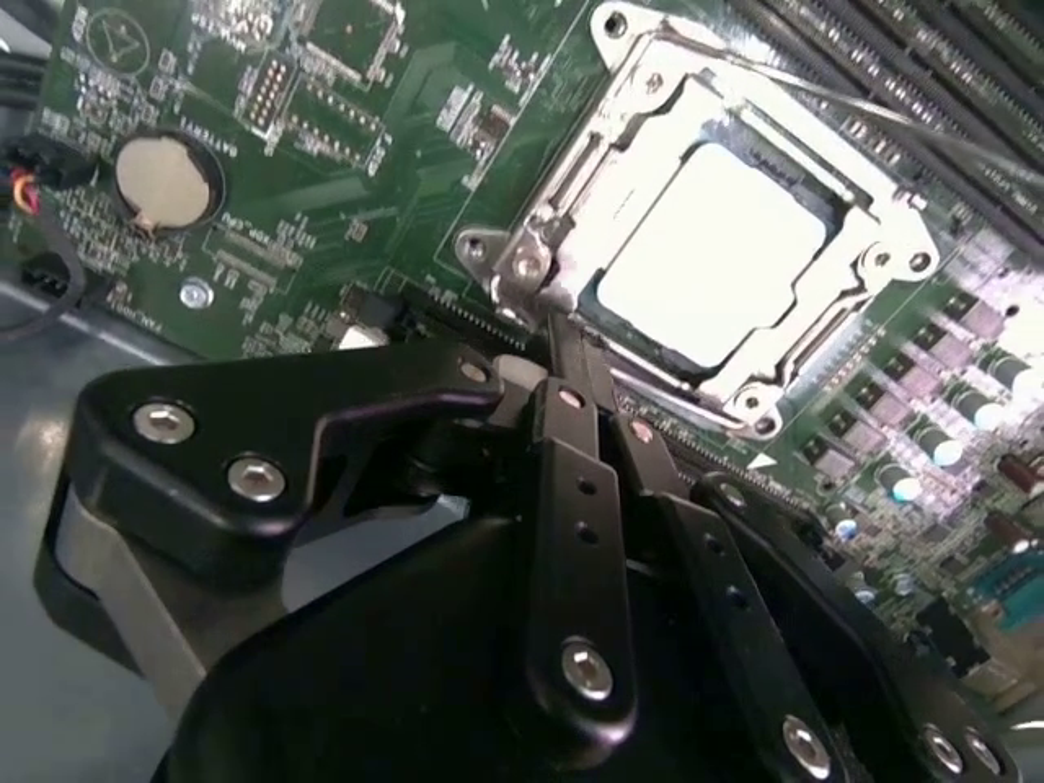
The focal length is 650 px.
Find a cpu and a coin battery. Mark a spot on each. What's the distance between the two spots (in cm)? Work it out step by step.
Cpu: at (710, 252), depth ≈ 15.1 cm
Coin battery: at (165, 181), depth ≈ 14.2 cm
Difference across the image ≈ 12.4 cm
Depth difference = 15.1 − 14.2 = 0.9 cm
Total distance = √(difference across the image² + depth difference²) = √(12.4² + 0.9²) = 12.4 cm
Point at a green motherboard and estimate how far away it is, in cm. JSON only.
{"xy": [328, 196], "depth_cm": 15.1}
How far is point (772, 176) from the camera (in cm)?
14.6
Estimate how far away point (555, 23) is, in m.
0.135
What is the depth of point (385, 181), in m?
0.150
